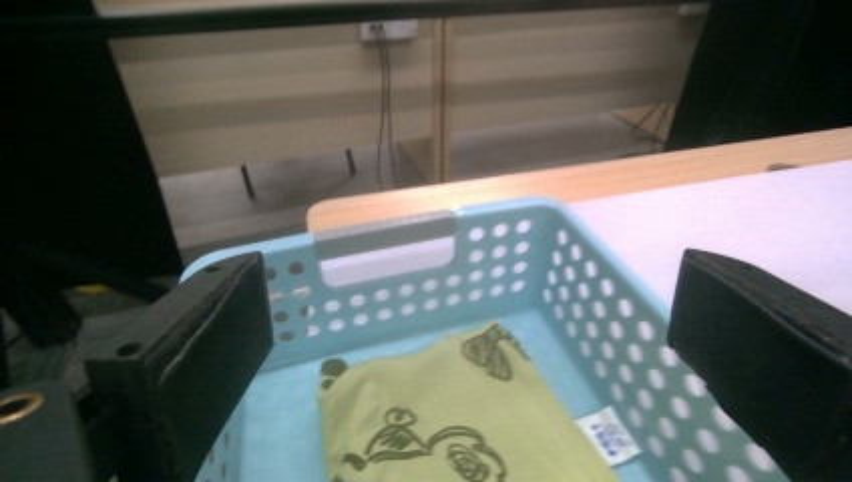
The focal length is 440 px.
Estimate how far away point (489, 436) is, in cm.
20.7
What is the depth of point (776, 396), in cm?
6.7
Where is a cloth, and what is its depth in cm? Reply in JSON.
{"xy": [449, 414], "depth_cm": 21.4}
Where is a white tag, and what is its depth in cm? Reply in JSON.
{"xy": [601, 426], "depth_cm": 22.5}
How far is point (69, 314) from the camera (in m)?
1.099
